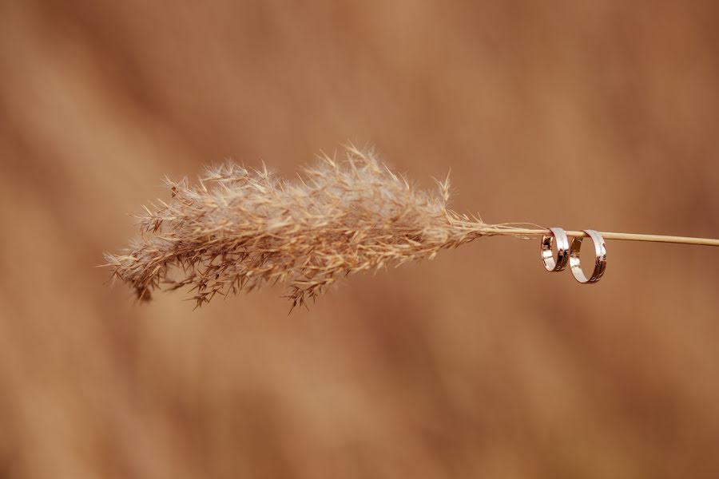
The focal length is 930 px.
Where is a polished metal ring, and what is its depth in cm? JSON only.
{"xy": [597, 258], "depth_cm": 38.3}
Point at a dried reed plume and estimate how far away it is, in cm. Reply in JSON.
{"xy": [287, 228], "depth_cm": 36.1}
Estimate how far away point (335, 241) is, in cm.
36.9
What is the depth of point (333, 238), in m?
0.370
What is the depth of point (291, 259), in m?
0.363
